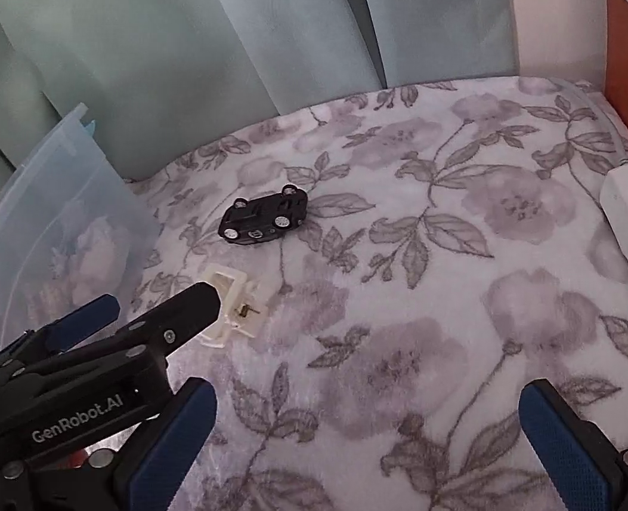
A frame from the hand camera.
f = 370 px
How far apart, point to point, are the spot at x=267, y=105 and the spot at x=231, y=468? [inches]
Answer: 13 in
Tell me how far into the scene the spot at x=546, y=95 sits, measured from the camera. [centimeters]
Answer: 24 cm
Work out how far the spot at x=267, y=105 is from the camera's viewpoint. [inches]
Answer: 14 in
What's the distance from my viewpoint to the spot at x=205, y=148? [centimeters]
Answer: 41 cm
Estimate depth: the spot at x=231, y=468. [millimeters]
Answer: 176 mm
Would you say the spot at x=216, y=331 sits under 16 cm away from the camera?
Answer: No
